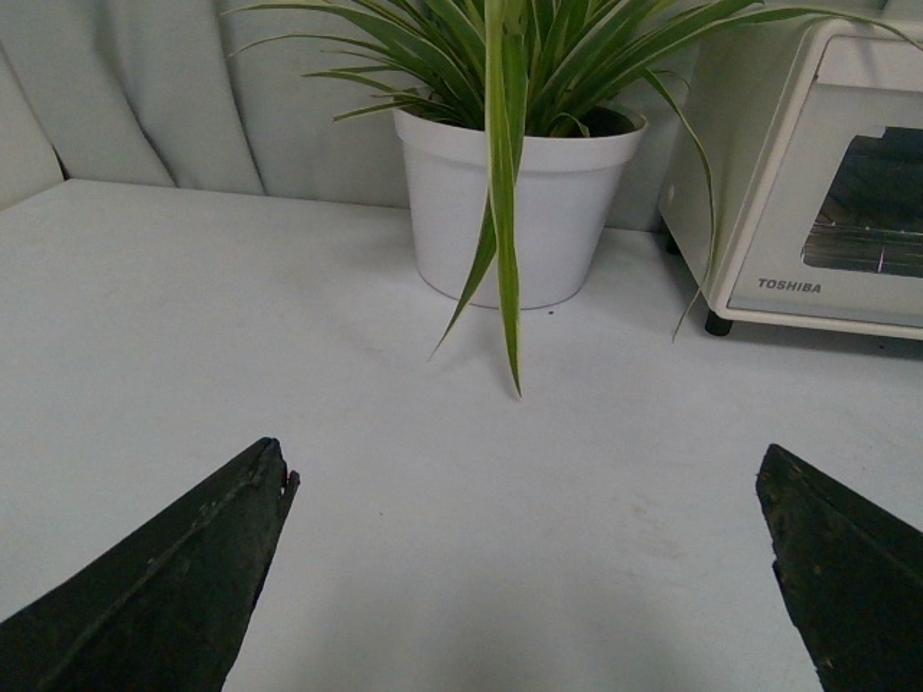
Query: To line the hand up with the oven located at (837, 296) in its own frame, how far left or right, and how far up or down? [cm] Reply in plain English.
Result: The alignment correction needed for the oven located at (837, 296) in gripper coordinates is 22.8 cm right and 8.1 cm down.
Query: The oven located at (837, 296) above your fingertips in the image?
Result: Yes.
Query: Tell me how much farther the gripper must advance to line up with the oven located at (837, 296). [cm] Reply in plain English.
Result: Counting only the direction the gripper points, the oven located at (837, 296) is ahead of the jaw tips by 25.1 cm.
